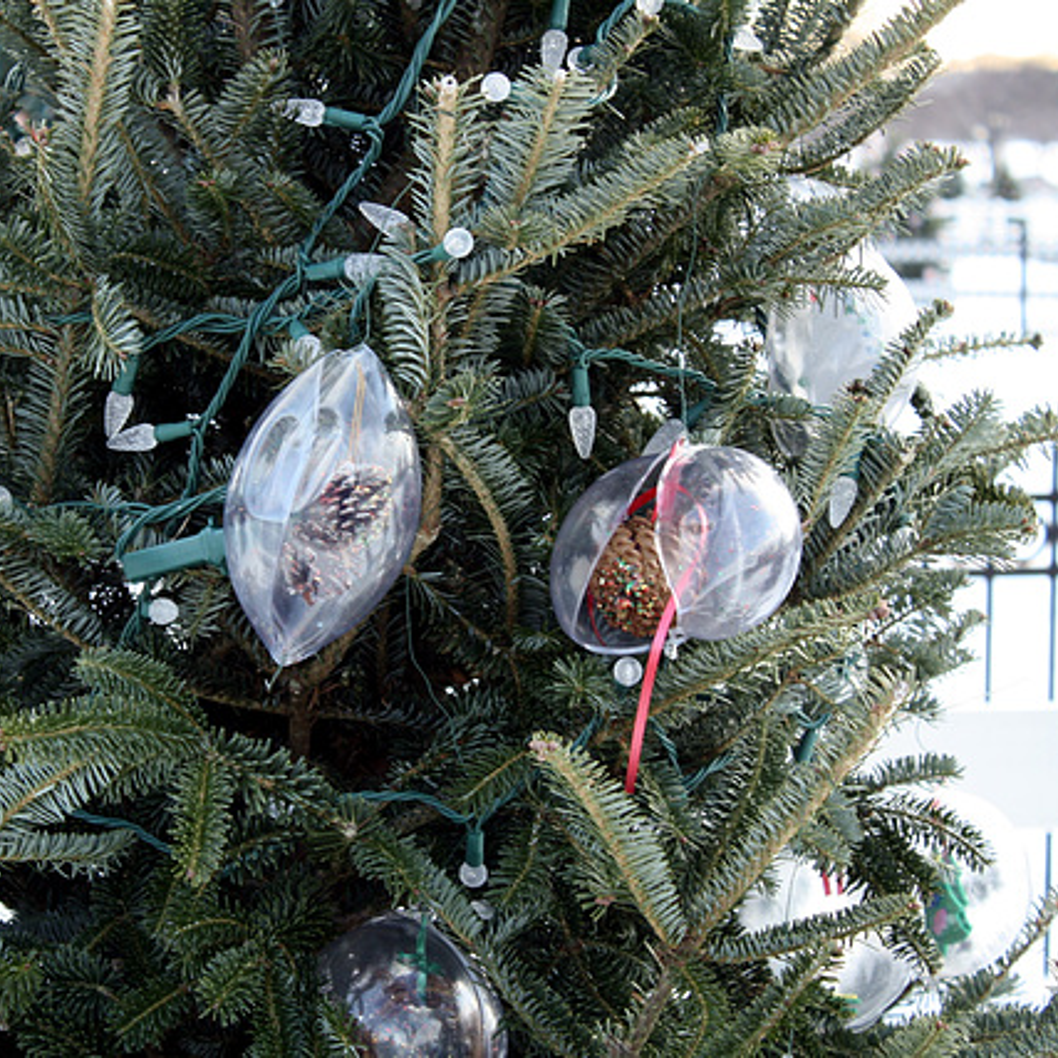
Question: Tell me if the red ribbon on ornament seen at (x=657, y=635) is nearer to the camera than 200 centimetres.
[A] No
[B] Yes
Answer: [B] Yes

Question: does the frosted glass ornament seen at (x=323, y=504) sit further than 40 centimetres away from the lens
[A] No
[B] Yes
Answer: [B] Yes

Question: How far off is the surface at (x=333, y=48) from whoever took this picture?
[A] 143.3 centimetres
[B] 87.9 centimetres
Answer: [B] 87.9 centimetres

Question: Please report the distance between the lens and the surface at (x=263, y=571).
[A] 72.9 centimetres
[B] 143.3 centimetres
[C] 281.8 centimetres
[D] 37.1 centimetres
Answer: [A] 72.9 centimetres

